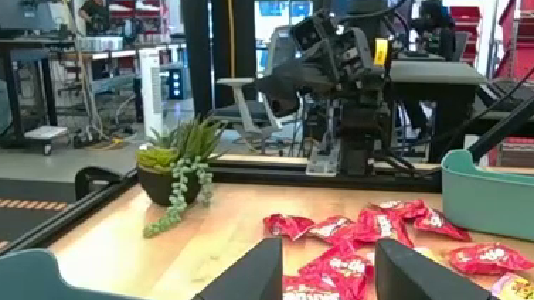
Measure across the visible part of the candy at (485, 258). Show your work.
Physical span ≈ 8.4 cm
Opposite edges: (449, 258), (527, 258)
Span in the image = 527 - 449 = 78 px
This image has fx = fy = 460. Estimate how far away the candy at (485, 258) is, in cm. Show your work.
Distance from the camera = focal length × physical span / span in the image = 460 × 8.4 / 78 = 49.5 cm
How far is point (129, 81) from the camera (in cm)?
485.6
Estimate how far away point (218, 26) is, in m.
3.340
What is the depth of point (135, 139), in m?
4.378
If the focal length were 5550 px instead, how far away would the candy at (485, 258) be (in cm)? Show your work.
Distance from the camera = focal length × physical span / span in the image = 5550 × 8.4 / 78 = 597.7 cm
